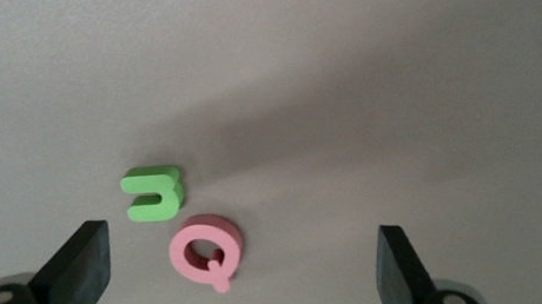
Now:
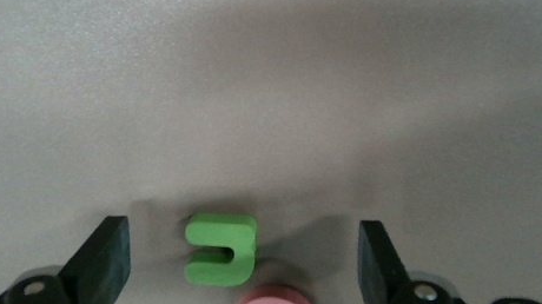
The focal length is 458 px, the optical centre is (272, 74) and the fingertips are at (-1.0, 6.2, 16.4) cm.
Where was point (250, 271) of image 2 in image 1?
[177, 208]
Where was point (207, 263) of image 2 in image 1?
[141, 205]
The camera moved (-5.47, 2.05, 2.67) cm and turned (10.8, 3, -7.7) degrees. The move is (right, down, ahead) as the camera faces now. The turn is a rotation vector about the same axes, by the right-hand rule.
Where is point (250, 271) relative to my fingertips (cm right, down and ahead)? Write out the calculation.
In image 1: (177, 208)
Lens distortion: small
Corrected for the turn = (177, 208) rotated by (-10.8, -3, 7.7) degrees = (119, 293)
Disparity in x = 119 - 250 = -131 px
Pixels from centre = 119 - 272 = -153 px
Depth = (focal length · move right - pixels from centre · move ahead) / disparity = (458 · (-5.47) - (-153) · 2.67) / (-131) = (-2505.26 - (-408.51)) / (-131) = -2096.75 / (-131) = 16.0 cm
Right of the camera = (x - centre x) · depth / focal length = (250 - 272) · 16.0 / 458 = -0.8 cm
Down from the camera = (y - centre y) · depth / focal length = (271 - 74) · 16.0 / 458 = 6.9 cm
From the fingertips = (right, down, depth) - fingertips = (-0.8, 6.9, 16.0) - (-1.0, 6.2, 16.4) = (0.2, 0.7, -0.4) cm
If I closed now, would that point be between the fingertips? yes
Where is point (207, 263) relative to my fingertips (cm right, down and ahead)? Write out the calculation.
In image 1: (141, 205)
Lens distortion: small
Corrected for the turn = (141, 205) rotated by (-10.8, -3, 7.7) degrees = (80, 285)
Disparity in x = 80 - 207 = -127 px
Pixels from centre = 80 - 272 = -192 px
Depth = (focal length · move right - pixels from centre · move ahead) / disparity = (458 · (-5.47) - (-192) · 2.67) / (-127) = (-2505.26 - (-512.64)) / (-127) = -1992.62 / (-127) = 15.7 cm
Right of the camera = (x - centre x) · depth / focal length = (207 - 272) · 15.7 / 458 = -2.2 cm
Down from the camera = (y - centre y) · depth / focal length = (263 - 74) · 15.7 / 458 = 6.5 cm
From the fingertips = (right, down, depth) - fingertips = (-2.2, 6.5, 15.7) - (-1.0, 6.2, 16.4) = (-1.2, 0.3, -0.7) cm
If I closed now, would that point be between the fingertips? yes
